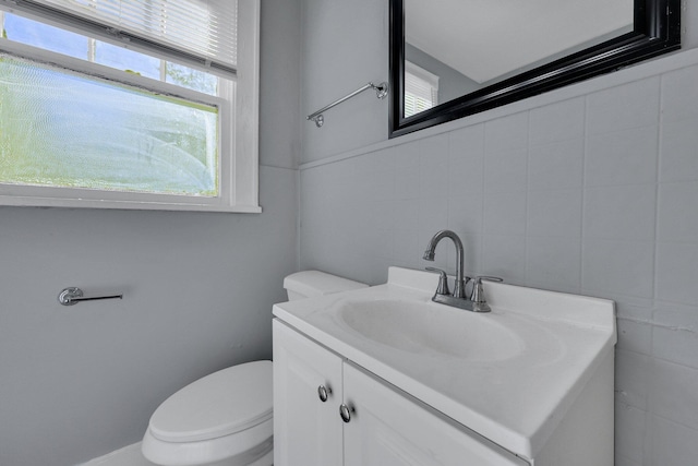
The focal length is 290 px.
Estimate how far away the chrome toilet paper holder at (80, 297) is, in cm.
99.9
